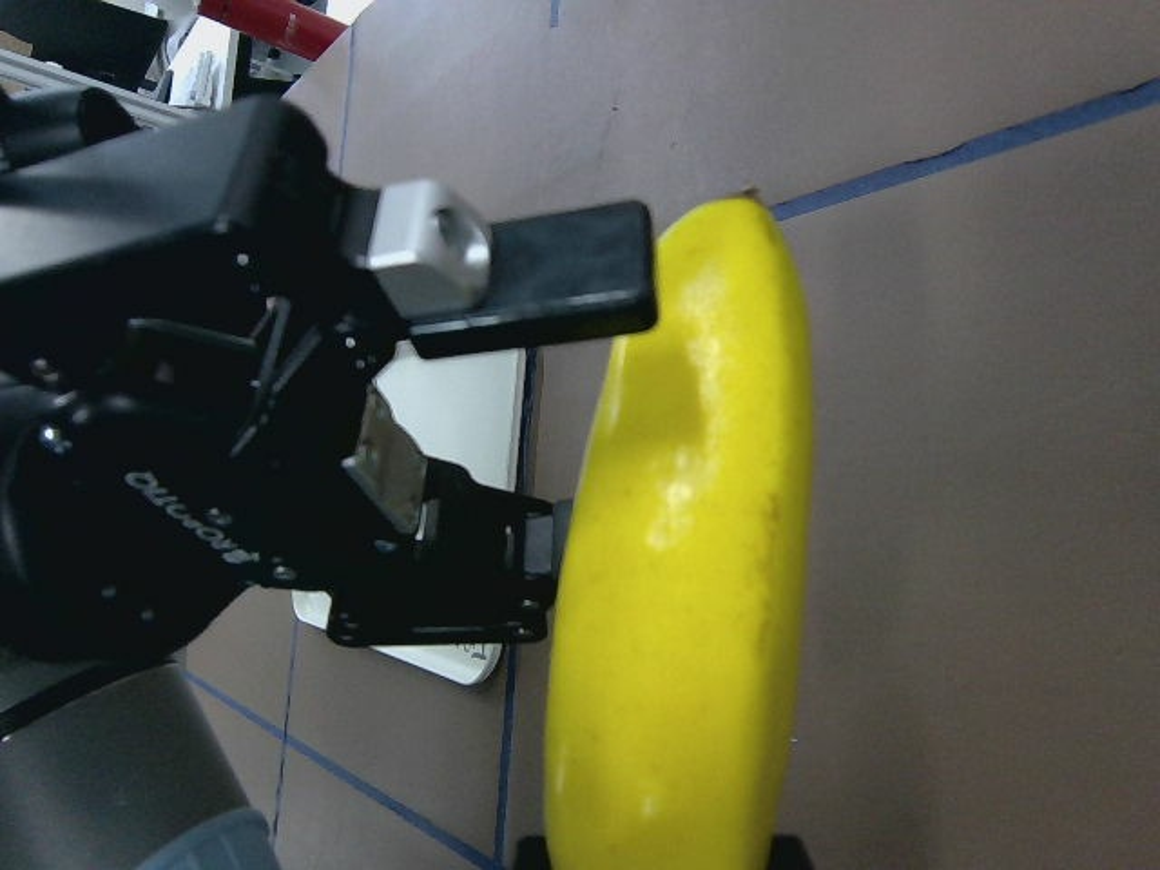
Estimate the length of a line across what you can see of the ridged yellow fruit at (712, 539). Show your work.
Actual size ≈ 3.9 cm
Opposite edges: (572, 527), (805, 547)
Apparent size = sqrt((805 - 572)^2 + (547 - 527)^2) = 234 px
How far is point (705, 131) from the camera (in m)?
0.487
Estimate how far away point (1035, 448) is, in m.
0.323
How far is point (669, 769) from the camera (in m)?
0.121
